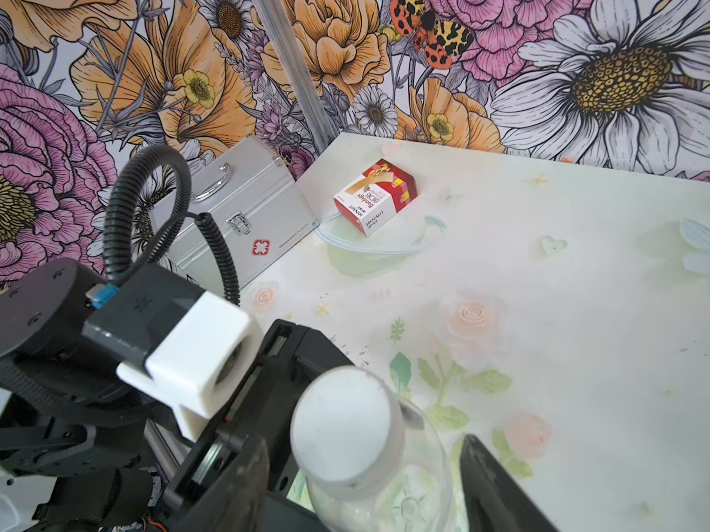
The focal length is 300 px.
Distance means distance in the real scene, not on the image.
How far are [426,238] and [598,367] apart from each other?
293 millimetres

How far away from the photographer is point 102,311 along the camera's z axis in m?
0.10

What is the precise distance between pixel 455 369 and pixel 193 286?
359 mm

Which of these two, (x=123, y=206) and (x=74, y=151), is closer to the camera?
(x=123, y=206)

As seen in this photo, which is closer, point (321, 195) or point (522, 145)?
point (522, 145)

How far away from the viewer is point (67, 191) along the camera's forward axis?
0.52 meters

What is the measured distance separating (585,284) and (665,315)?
0.273ft

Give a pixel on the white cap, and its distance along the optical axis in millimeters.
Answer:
(343, 423), 101 millimeters

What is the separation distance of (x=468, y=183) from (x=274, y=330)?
1.636 feet

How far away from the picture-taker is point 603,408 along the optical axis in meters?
0.31

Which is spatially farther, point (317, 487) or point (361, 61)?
point (361, 61)

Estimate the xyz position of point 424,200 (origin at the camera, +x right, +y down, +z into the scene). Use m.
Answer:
(0.136, -0.117, 0.580)

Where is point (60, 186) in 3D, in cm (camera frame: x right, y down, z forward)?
(-48.6, -12.1, 51.2)

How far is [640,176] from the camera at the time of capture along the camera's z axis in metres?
0.45

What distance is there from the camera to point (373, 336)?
0.45m

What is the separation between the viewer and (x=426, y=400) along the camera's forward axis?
1.237 feet

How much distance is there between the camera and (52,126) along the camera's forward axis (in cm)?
48.7

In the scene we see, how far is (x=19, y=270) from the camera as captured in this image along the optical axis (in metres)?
0.50
